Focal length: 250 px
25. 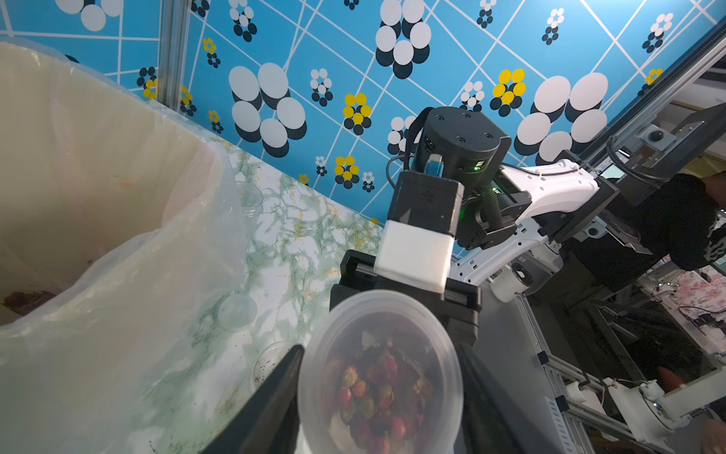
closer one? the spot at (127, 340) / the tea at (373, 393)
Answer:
tea at (373, 393)
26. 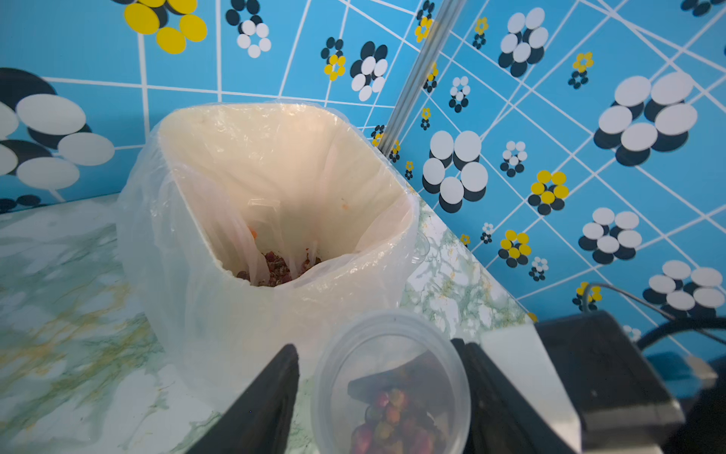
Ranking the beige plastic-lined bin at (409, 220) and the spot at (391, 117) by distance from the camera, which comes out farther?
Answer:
spot at (391, 117)
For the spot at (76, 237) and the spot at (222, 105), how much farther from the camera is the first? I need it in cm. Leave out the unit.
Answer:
10.7
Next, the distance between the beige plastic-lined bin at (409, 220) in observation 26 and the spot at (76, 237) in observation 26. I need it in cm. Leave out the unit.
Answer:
47.8
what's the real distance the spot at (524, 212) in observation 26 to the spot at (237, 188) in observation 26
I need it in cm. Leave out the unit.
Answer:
65.0
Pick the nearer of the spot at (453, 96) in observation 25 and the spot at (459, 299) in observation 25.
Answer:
spot at (459, 299) in observation 25
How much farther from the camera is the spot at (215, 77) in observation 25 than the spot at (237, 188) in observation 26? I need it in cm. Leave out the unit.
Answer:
34.1
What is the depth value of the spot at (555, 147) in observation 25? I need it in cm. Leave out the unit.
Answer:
68.4
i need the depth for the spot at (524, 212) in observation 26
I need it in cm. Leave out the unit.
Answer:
65.5
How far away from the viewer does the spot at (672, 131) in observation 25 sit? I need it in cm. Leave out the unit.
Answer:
56.7
